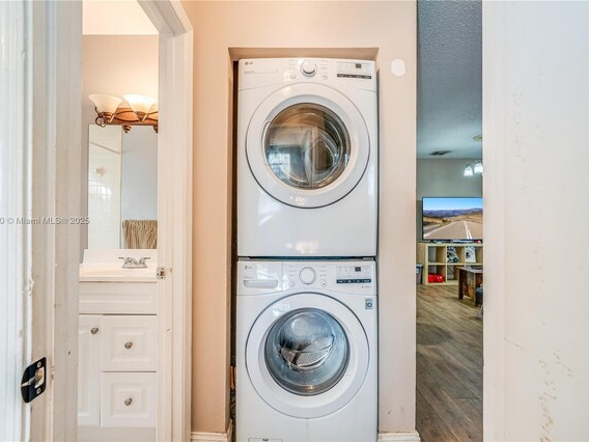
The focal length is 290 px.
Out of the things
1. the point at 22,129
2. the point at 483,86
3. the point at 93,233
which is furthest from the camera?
the point at 93,233

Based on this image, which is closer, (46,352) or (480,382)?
(46,352)

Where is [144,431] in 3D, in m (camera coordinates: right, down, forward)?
(-0.74, 1.04, 1.43)

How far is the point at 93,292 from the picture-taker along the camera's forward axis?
140cm

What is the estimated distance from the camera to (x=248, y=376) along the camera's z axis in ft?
4.40

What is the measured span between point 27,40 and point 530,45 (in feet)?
2.57

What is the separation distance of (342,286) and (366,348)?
0.30 metres

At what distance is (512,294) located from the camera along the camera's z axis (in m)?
0.48

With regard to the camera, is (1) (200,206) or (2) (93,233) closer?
(1) (200,206)

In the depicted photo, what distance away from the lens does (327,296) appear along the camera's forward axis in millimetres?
1362

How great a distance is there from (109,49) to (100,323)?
5.72ft

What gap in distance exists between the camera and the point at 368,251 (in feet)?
4.62

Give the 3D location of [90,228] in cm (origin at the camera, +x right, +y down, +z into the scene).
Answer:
(-136, 5, 192)

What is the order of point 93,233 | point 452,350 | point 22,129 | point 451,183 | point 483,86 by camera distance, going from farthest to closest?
point 451,183, point 452,350, point 93,233, point 483,86, point 22,129

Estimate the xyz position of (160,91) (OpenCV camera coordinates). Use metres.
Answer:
(-0.58, -0.55, 1.24)

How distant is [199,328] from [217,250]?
1.26 ft

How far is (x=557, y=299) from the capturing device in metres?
0.42

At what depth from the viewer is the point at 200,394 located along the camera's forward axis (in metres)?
1.41

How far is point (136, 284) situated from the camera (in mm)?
1432

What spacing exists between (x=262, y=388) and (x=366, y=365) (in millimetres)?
489

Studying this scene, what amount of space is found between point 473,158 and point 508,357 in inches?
237

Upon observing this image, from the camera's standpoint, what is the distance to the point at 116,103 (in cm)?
191

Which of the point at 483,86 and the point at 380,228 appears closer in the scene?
the point at 483,86
